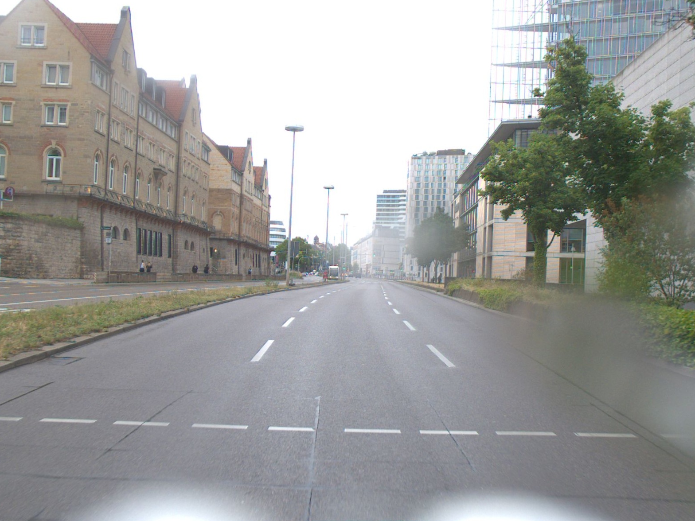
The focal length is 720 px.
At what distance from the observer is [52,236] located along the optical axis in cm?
4876

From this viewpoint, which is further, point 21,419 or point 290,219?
point 290,219

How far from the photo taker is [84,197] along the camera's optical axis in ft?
175

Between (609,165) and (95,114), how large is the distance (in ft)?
142

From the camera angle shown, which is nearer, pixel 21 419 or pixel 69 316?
pixel 21 419

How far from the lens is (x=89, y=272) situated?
178 ft

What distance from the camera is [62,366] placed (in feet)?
32.0

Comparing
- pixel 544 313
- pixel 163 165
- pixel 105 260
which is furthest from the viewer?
pixel 163 165

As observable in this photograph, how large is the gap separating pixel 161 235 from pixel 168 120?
452 inches

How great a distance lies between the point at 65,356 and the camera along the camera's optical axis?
10855 millimetres

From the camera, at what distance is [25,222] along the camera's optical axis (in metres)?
45.0

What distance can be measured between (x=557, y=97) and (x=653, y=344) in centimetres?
1304

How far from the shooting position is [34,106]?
54.6 m

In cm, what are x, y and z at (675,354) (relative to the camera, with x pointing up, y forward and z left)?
(-133, 1068, -490)

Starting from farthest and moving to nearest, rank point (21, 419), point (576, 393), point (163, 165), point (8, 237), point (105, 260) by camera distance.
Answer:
1. point (163, 165)
2. point (105, 260)
3. point (8, 237)
4. point (576, 393)
5. point (21, 419)

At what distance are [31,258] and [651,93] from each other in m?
37.6

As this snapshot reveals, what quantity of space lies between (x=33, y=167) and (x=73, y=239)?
7.00 m

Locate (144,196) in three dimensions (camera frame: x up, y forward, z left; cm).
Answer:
(571, 6726, 1907)

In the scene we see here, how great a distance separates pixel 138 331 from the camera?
1482 centimetres

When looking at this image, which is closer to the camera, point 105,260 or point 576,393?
point 576,393

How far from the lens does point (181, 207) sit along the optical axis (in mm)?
77764

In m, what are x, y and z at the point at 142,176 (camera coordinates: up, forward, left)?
(7.46, 66.60, 19.10)

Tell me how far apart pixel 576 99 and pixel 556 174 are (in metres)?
11.3
